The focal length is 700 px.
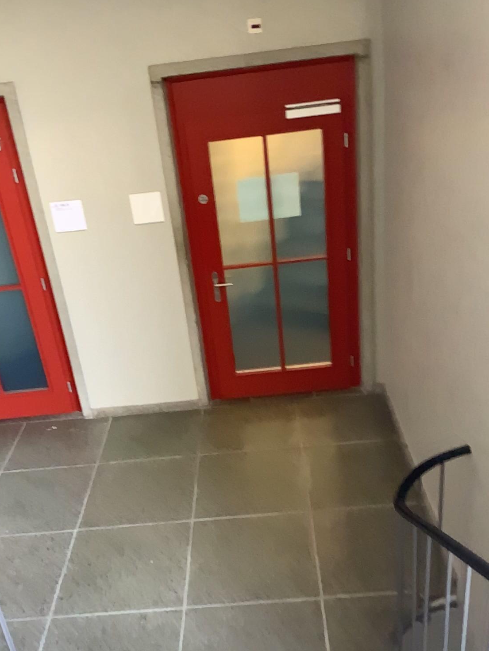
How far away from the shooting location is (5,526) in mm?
4359

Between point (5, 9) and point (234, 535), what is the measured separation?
3.42 metres

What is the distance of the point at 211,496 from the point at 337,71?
9.16 ft

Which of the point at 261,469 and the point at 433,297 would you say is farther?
the point at 261,469

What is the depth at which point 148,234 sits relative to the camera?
4.86 m

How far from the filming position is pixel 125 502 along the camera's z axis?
4.49 meters

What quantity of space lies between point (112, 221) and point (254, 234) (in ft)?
3.25

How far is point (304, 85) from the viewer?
4.53 m

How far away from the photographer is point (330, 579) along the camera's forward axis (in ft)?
12.2

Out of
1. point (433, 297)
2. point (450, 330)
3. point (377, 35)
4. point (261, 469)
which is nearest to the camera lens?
point (450, 330)

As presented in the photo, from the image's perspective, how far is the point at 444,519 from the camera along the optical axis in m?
3.48

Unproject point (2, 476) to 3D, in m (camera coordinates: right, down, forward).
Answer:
(-1.70, 1.06, 4.88)

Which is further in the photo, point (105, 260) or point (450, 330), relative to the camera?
point (105, 260)

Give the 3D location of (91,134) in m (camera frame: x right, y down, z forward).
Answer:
(-0.98, -1.23, 4.58)

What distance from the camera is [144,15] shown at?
429cm

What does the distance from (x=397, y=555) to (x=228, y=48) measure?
3.07 metres

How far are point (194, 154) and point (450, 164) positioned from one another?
81.6 inches

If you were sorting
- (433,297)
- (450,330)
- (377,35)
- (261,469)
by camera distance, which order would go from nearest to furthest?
(450,330)
(433,297)
(377,35)
(261,469)

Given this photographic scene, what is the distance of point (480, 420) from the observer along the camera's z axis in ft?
9.52

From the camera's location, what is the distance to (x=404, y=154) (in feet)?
13.0

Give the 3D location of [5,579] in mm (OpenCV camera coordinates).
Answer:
(-1353, 1438, 3900)

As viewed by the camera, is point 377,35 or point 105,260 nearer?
point 377,35

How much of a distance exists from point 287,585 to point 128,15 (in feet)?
11.2
